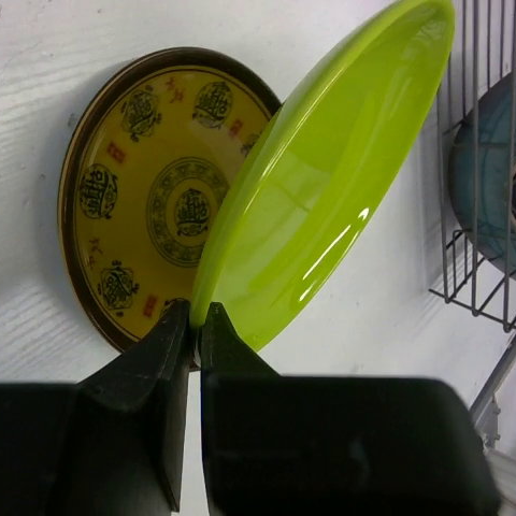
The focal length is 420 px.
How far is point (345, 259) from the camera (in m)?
0.326
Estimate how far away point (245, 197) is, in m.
0.121
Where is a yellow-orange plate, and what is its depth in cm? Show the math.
Pixel: (146, 194)
Edges: (87, 314), (206, 51)
Apparent span = √((206 − 87)² + (314 − 51)²) = 289 px
Physical span ≈ 12.5 cm
Distance from the camera = focal length × physical span ÷ apparent span = 420 × 12.5 ÷ 289 = 18.2 cm
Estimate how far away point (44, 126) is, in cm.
16.7
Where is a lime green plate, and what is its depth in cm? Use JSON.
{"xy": [328, 173], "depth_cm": 20.4}
